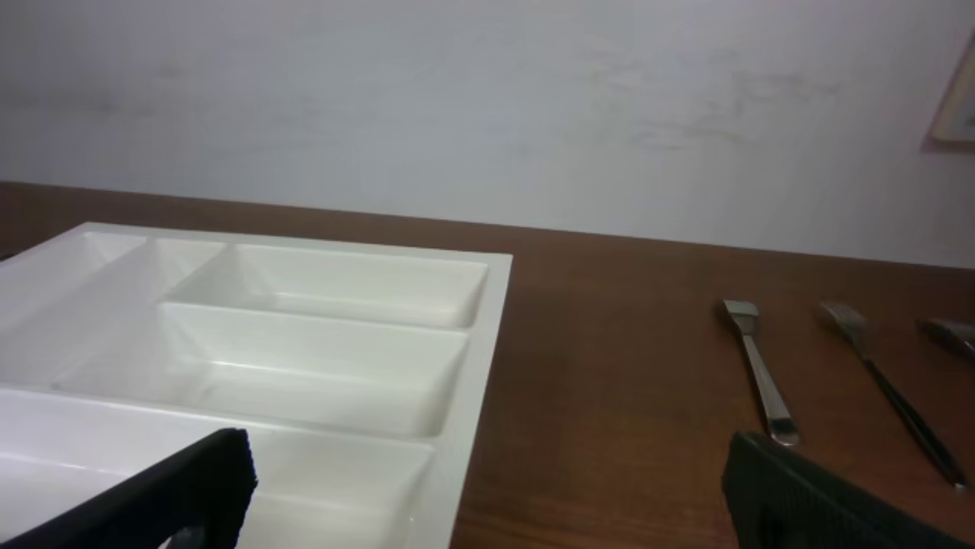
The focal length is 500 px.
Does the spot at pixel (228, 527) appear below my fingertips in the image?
yep
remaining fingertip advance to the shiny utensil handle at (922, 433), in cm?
18.7cm
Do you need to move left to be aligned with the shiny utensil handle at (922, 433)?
nope
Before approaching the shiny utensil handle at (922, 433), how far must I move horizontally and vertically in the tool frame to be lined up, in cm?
right: 29.6cm / down: 16.6cm
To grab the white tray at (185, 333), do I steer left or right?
left
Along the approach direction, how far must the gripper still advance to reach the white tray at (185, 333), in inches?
10.0in
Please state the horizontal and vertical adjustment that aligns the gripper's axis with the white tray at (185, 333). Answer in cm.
left: 23.4cm / down: 13.0cm
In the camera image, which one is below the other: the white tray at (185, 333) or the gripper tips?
the gripper tips
